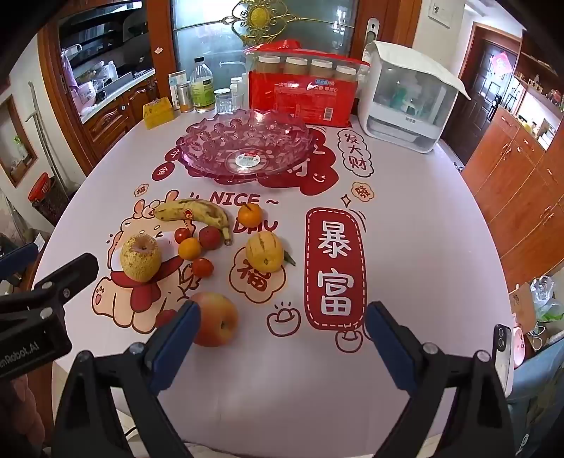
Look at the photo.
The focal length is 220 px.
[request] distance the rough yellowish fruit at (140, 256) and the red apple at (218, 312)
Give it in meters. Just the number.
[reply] 0.135
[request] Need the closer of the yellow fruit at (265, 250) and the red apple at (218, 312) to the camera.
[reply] red apple
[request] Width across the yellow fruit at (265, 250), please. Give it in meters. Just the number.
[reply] 0.049
